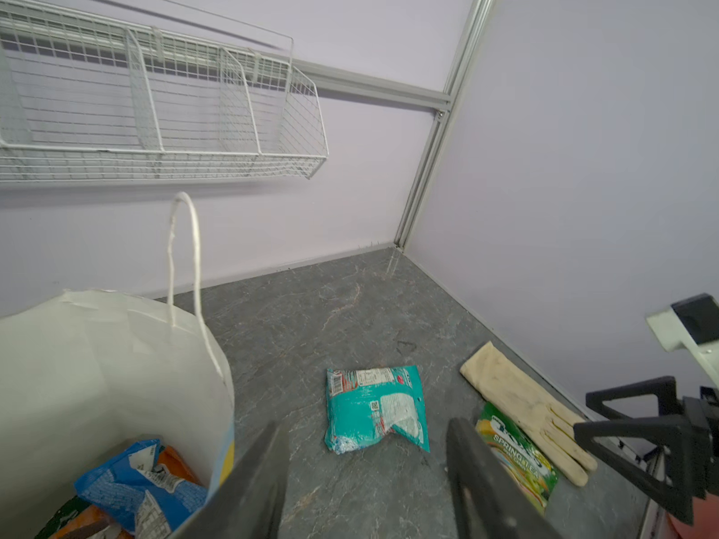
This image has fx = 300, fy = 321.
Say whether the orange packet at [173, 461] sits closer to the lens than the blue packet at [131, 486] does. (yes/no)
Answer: No.
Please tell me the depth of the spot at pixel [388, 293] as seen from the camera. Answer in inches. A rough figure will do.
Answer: Approximately 29 inches.
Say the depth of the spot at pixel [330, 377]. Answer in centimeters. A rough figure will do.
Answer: Approximately 50 centimeters.
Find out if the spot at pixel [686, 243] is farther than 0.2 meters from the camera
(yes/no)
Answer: Yes.
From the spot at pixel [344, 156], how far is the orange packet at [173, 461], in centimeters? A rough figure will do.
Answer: Approximately 59 centimeters.
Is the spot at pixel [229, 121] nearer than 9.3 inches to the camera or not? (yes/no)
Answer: No.
